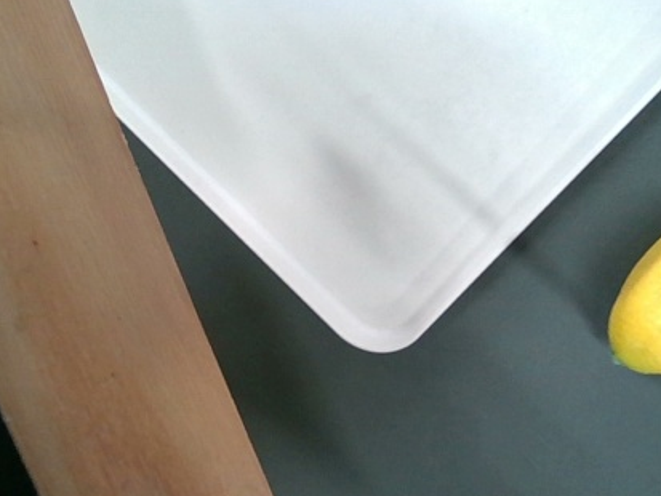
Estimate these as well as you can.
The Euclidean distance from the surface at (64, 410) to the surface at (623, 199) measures 25.0 centimeters.
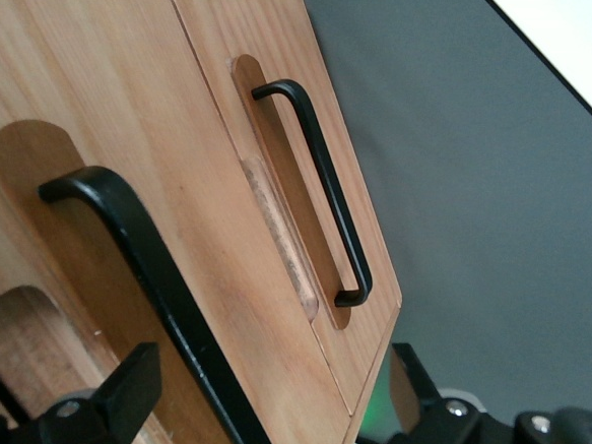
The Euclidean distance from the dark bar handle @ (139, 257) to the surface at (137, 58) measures 10.4 centimeters.
